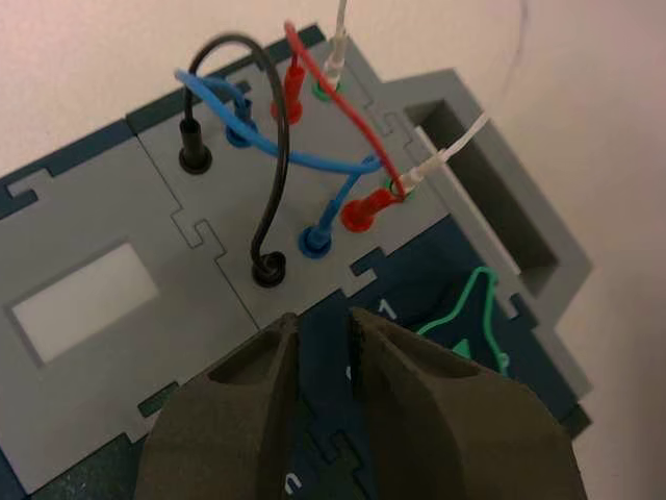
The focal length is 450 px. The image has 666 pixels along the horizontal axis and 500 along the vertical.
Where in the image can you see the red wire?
[354, 118]

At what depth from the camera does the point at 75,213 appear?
16.7 cm

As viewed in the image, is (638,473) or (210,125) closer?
(210,125)

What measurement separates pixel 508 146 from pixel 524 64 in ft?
0.53

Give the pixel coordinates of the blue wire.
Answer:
(326, 165)

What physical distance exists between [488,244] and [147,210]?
0.484 ft

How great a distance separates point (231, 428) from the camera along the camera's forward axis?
0.236 feet

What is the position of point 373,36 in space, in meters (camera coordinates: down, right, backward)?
(-0.148, 0.027, -0.316)

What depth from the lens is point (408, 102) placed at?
212 millimetres

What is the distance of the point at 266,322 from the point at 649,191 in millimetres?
315

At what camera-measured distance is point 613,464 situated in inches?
11.70

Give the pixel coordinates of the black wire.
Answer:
(281, 134)

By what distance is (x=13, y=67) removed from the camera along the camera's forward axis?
0.828 ft

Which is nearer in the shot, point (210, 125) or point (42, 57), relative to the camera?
point (210, 125)

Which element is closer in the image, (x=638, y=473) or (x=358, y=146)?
(x=358, y=146)

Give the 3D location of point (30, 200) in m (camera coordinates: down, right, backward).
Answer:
(-0.019, -0.117, -0.164)

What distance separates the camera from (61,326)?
159 mm

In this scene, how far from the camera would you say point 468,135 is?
166 millimetres

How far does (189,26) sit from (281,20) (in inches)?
2.40

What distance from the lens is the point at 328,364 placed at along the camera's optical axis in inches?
7.07
